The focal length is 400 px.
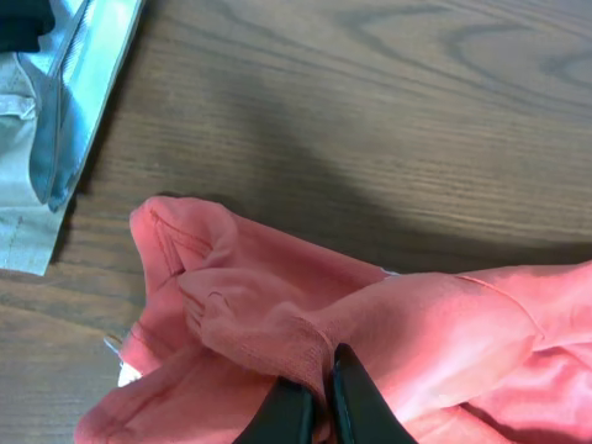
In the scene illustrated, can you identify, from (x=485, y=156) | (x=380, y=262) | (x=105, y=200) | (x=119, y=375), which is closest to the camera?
(x=119, y=375)

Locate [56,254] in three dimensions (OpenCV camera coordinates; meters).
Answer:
(-0.132, 0.018, 0.229)

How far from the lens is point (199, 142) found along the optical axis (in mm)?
264

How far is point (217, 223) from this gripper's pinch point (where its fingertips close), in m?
0.151

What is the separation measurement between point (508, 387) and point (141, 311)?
9.17 inches

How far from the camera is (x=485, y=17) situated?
35.3 centimetres

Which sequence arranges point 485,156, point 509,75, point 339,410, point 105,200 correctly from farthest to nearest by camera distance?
1. point 509,75
2. point 485,156
3. point 105,200
4. point 339,410

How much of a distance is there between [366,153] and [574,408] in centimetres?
22.2

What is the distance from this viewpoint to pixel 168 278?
0.228 meters

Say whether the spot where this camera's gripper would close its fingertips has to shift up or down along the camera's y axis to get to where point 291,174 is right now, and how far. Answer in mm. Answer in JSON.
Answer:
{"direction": "up", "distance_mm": 66}

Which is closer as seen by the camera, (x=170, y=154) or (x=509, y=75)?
(x=170, y=154)

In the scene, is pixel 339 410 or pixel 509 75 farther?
pixel 509 75

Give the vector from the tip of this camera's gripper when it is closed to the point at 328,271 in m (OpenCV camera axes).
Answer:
(0.014, -0.004, 0.143)

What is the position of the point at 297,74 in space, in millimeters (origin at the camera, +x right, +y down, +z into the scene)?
(2, -108, 294)

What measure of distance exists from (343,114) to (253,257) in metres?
0.130

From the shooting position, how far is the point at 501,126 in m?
0.320

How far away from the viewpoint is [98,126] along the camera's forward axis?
0.751 ft

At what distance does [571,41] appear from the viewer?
0.369 m

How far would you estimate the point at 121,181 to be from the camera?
9.73 inches

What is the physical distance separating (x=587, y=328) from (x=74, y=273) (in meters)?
0.325

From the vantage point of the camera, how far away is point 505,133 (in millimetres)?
318

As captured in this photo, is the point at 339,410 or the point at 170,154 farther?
the point at 170,154

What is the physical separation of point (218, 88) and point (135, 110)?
56 millimetres

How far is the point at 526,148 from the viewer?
1.046 ft

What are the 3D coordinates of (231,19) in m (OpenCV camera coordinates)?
(-0.047, -0.149, 0.297)

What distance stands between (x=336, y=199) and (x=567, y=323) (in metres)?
0.178

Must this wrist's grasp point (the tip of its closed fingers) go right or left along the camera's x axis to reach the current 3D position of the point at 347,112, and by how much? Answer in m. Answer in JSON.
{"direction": "right", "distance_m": 0.032}
